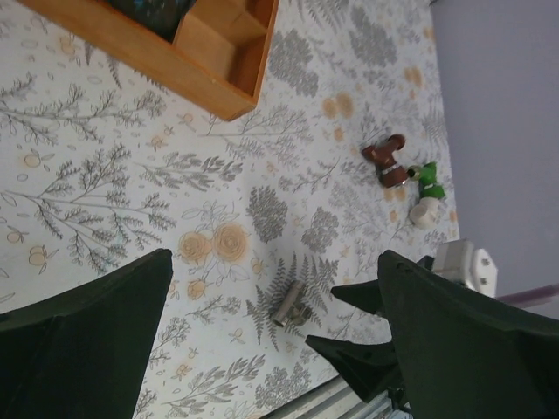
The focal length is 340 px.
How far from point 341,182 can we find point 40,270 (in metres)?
0.359

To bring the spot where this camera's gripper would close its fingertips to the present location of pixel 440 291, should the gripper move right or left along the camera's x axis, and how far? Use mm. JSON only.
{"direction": "right", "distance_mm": 49}

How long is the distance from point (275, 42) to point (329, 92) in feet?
0.348

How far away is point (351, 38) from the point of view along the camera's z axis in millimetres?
533

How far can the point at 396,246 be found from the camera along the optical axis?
55.7cm

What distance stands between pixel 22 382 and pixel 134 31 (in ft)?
0.840

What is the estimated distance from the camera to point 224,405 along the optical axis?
316mm

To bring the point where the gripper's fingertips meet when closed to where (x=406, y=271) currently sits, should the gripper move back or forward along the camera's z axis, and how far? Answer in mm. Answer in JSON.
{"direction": "back", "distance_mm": 32}

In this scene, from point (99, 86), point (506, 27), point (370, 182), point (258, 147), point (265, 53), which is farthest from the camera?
point (506, 27)

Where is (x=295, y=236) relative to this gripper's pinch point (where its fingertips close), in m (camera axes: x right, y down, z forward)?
(0.020, 0.009, 0.253)

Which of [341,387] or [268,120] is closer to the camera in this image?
[268,120]

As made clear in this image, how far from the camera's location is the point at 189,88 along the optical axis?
306 mm

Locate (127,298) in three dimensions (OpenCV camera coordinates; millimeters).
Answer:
(-49, 27, 106)

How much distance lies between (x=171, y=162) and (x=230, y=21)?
15.4 cm

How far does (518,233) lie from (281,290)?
0.600 metres

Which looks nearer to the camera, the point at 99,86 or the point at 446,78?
the point at 99,86

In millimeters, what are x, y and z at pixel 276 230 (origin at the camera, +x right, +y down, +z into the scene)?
(-6, 18, 384)

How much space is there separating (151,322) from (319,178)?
1.118ft

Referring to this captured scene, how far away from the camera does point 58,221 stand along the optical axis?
243 mm

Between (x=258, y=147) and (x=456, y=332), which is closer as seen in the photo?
(x=456, y=332)

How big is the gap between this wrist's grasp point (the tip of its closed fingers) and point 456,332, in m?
0.082

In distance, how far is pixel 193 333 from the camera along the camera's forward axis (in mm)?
303

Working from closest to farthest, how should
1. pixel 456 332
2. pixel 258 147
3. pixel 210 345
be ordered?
pixel 456 332, pixel 210 345, pixel 258 147

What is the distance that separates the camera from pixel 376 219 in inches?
20.57

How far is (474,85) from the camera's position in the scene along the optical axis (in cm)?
75.6

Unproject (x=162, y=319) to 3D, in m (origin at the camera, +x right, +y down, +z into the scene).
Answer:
(-0.100, 0.089, 0.286)

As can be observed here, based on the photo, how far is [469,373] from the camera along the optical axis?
7.8 cm
